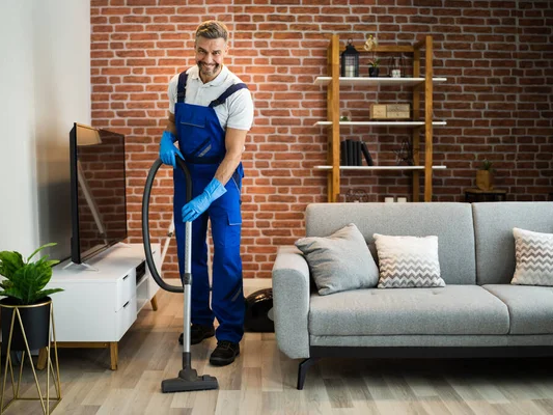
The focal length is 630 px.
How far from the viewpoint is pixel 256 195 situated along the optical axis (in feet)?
16.6

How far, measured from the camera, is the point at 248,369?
313 cm

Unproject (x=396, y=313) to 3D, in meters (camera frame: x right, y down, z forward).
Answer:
(0.54, 0.48, 2.82)

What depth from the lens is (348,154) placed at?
15.8 ft

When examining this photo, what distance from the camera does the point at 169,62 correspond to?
4959mm

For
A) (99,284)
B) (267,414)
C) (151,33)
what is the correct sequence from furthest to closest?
(151,33) > (99,284) > (267,414)

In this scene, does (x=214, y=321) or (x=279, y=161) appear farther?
(x=279, y=161)

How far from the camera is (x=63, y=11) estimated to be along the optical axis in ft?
13.4

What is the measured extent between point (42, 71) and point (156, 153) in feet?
5.08

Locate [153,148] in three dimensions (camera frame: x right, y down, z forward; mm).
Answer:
(-984, -467, 5008)

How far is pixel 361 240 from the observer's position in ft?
10.9

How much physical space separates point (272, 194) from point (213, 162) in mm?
1745

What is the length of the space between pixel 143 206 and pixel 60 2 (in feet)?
6.40

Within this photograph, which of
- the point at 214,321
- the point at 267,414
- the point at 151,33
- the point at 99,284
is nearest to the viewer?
the point at 267,414

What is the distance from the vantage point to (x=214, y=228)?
3.37 meters

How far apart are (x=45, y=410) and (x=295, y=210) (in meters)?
2.89

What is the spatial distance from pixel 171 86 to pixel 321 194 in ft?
6.33

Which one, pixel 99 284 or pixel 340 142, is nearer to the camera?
pixel 99 284

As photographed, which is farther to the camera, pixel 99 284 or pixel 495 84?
pixel 495 84

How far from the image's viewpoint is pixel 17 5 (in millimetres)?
3148

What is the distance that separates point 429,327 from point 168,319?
1922mm

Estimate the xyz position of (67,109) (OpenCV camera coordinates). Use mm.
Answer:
(-1382, -650, 4155)

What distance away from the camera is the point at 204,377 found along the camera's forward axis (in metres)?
2.87
